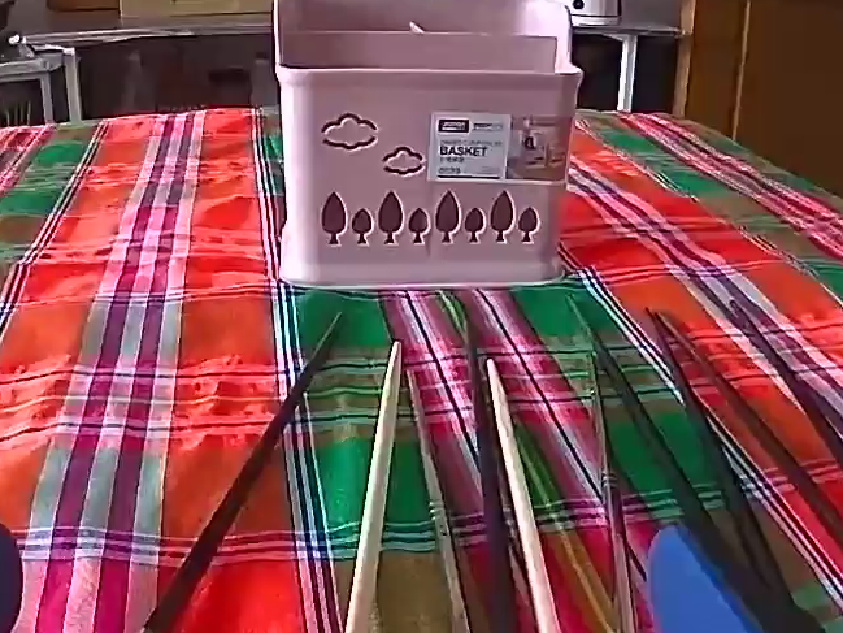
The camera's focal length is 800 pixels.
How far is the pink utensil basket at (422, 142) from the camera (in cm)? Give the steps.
Real size: about 14.0 cm
Edge pixels: (282, 141), (569, 141)
Apparent size = 569 - 282 = 287 px
Distance = focal length * real size / apparent size = 800 * 14.0 / 287 = 39.0 cm
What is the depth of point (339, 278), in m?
0.40
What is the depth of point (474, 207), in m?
0.39
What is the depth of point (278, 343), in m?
0.35
